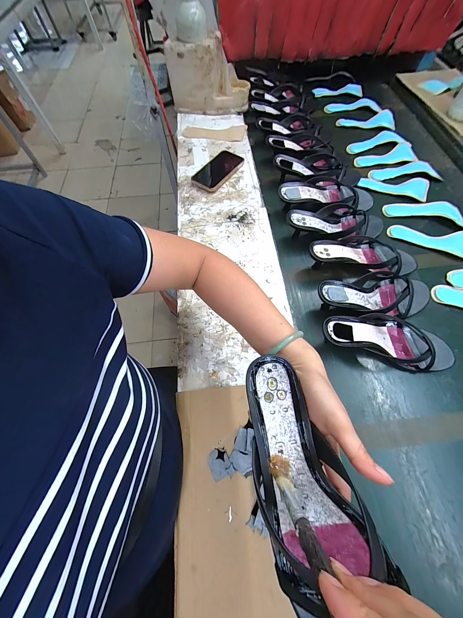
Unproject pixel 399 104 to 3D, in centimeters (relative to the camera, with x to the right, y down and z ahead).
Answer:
(64.3, -78.2, 86.5)

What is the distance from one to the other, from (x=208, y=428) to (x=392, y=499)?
11.94 inches

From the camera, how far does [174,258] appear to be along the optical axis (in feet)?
0.891

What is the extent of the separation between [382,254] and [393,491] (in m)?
0.474

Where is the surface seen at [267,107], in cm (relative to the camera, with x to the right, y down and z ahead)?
(12.6, -69.4, 77.8)

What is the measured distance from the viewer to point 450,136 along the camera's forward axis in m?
0.761

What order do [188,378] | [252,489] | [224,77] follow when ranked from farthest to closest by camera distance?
1. [224,77]
2. [188,378]
3. [252,489]

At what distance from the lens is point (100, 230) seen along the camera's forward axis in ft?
0.659

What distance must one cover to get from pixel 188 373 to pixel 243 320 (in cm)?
18.6

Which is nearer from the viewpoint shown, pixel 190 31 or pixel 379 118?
pixel 190 31

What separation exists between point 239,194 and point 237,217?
0.083m

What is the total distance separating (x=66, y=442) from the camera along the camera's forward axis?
159 millimetres

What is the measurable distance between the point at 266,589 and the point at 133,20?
1.234 meters

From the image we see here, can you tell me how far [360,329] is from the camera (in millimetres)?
422

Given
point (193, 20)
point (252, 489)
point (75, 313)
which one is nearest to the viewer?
point (75, 313)

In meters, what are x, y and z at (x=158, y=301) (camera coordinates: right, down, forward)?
(-0.415, -0.044, 1.285)

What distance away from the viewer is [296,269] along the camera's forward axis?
0.536 m

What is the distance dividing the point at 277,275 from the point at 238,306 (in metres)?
0.230

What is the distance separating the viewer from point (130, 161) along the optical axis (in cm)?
198.0

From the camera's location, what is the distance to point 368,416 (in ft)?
1.310

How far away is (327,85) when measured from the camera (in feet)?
3.383

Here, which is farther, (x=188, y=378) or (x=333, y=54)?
(x=333, y=54)

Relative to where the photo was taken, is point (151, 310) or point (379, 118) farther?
point (151, 310)
